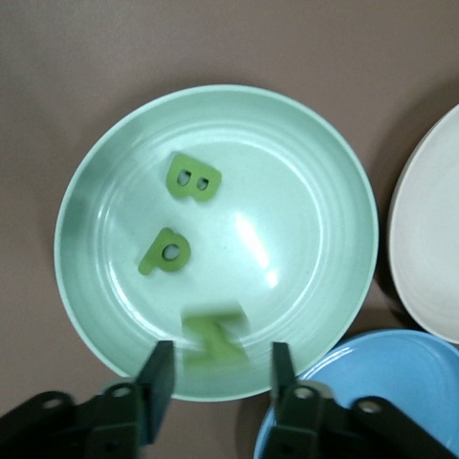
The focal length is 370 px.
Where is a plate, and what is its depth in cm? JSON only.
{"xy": [269, 231], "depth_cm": 25.2}
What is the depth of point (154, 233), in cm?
23.4
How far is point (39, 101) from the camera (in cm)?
20.8
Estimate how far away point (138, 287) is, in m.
0.24
